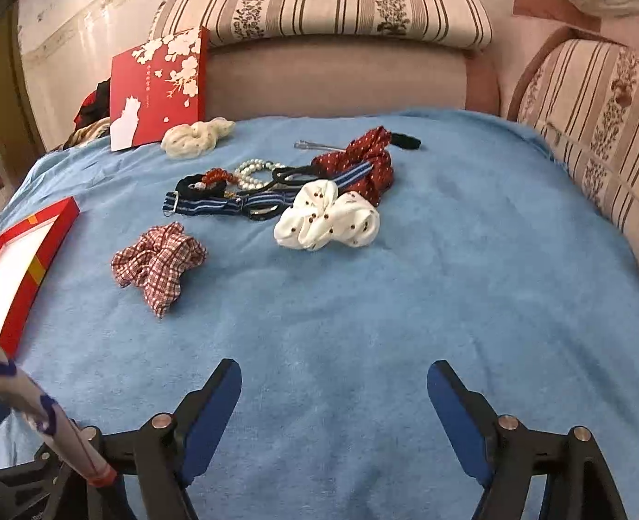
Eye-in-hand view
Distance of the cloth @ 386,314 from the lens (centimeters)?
It's 19.1 centimetres away.

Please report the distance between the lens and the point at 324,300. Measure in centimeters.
20.3 centimetres.

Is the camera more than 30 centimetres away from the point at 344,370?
No.

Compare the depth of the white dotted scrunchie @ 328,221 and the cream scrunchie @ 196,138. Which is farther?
the cream scrunchie

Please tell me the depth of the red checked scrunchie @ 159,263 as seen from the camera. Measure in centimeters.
Looks like 18.7 centimetres.

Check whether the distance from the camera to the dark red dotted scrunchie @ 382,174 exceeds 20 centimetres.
Yes.

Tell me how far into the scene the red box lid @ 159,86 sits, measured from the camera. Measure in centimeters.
The camera is 41.9 centimetres from the red box lid @ 159,86.

